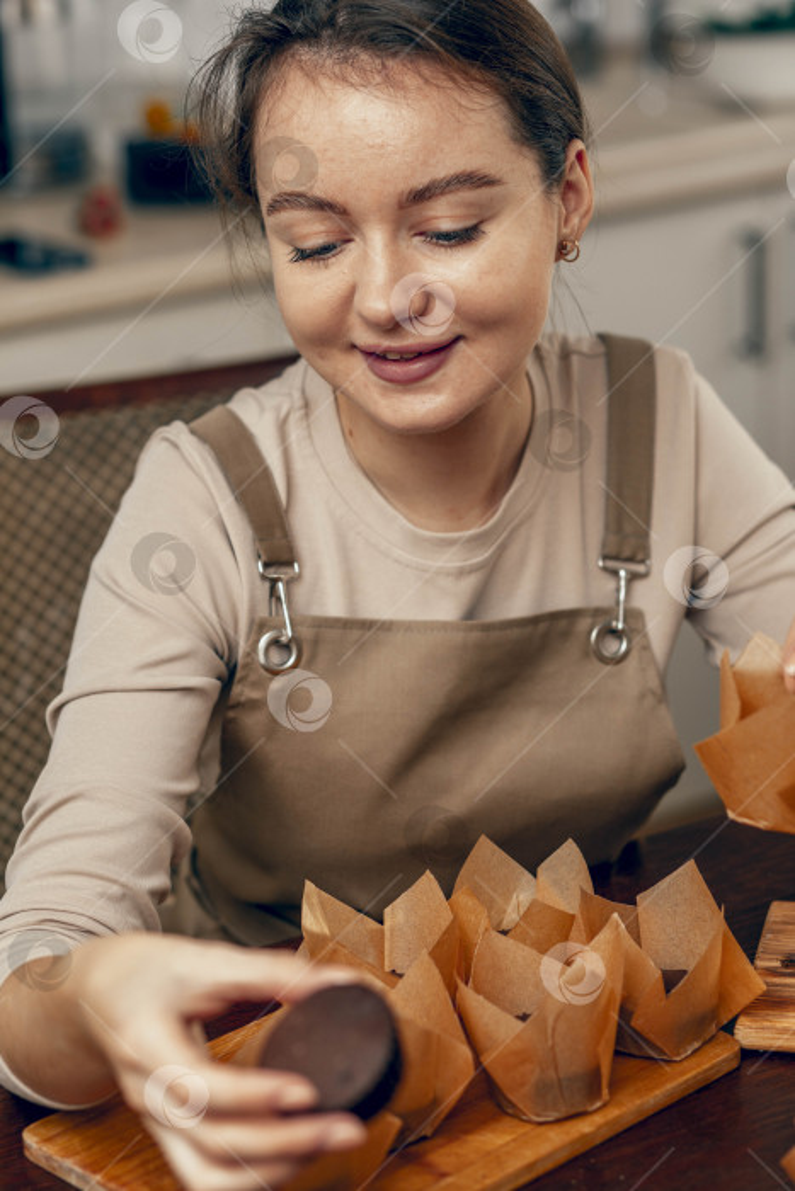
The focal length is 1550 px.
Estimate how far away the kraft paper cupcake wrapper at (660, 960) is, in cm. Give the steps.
Edges: (653, 886), (699, 1047)
True size ≈ 8.2 cm
Apparent size = √((699 − 653)² + (1047 − 886)²) = 167 px
Depth = focal length × true size ÷ apparent size = 1550 × 8.2 ÷ 167 = 76.1 cm
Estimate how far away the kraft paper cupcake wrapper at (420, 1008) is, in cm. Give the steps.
Edges: (398, 897), (432, 1132)
True size ≈ 11.7 cm
Apparent size = √((432 − 398)² + (1132 − 897)²) = 237 px
Depth = focal length × true size ÷ apparent size = 1550 × 11.7 ÷ 237 = 76.5 cm
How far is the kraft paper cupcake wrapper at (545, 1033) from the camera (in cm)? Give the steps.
Edges: (615, 918), (521, 1119)
True size ≈ 10.0 cm
Apparent size = √((615 − 521)² + (1119 − 918)²) = 222 px
Depth = focal length × true size ÷ apparent size = 1550 × 10.0 ÷ 222 = 69.8 cm
